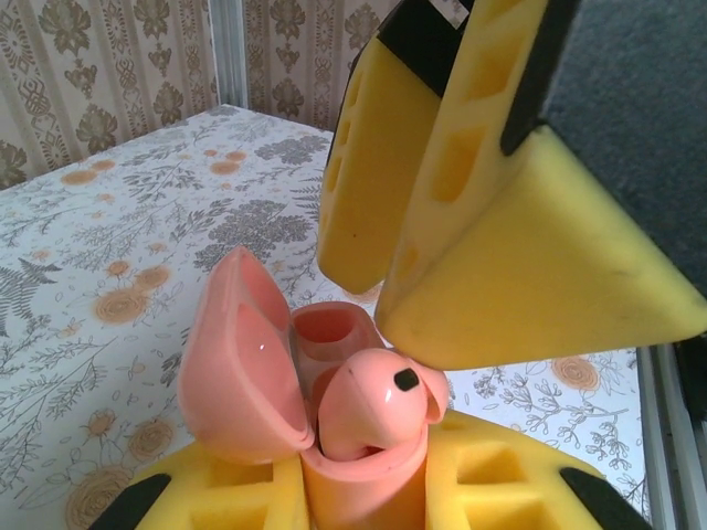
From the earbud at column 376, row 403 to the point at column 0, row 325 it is 419 millimeters.
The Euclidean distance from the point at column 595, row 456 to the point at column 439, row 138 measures 333 millimeters.
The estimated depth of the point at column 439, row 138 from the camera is 60 millimeters.
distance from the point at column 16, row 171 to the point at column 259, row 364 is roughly 638 millimeters
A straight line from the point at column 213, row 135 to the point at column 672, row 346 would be 667 millimeters long.
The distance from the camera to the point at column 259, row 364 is 65 millimeters.
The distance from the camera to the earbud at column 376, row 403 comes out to 57 millimeters.
